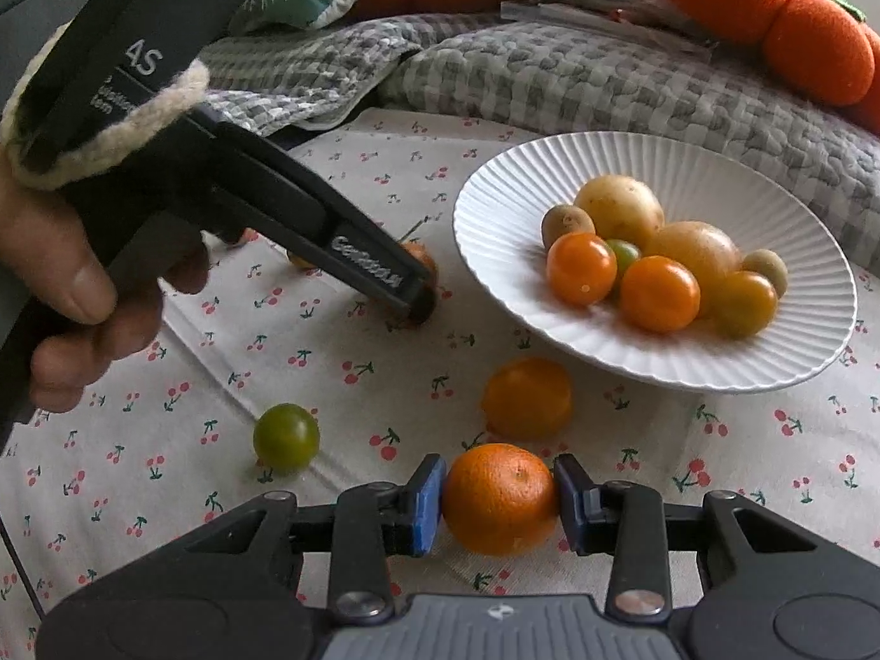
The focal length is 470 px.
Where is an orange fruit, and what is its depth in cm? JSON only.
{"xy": [501, 496], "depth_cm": 12.0}
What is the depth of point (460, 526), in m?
0.122
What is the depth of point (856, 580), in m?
0.050
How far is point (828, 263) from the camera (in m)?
0.209
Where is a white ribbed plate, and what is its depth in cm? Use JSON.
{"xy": [501, 209], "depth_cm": 24.5}
